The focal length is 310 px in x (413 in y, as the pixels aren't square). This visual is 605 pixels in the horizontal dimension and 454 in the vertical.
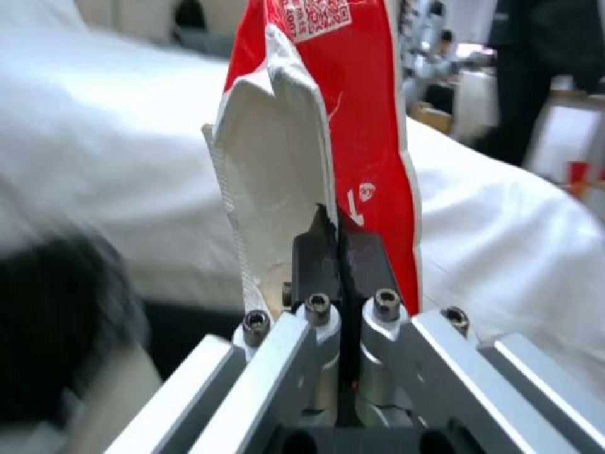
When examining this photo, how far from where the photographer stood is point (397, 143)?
161 millimetres

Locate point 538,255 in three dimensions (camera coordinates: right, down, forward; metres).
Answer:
(0.320, 0.032, 0.418)

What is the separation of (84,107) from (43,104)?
5.4 cm

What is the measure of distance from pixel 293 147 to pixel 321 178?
0.02 metres

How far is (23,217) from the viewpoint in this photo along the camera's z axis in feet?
1.32

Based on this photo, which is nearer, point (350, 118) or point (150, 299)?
point (350, 118)

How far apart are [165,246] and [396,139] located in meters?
0.35

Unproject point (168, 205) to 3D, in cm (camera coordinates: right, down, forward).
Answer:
(-18.1, -1.9, 40.3)

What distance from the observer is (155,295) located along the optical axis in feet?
1.47

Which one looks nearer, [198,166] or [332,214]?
[332,214]

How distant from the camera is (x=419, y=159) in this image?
426 mm

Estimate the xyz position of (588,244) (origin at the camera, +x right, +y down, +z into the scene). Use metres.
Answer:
(0.394, 0.022, 0.426)

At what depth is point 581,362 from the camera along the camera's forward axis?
46.2 centimetres

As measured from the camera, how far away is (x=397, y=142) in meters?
0.16

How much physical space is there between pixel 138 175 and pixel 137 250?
7.5 cm

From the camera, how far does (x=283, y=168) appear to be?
152 mm

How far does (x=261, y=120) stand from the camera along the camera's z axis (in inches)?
5.72

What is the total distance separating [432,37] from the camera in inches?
79.40

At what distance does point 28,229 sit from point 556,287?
2.372 feet

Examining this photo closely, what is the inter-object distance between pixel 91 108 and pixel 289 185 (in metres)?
0.41

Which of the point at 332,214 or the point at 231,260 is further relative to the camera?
the point at 231,260
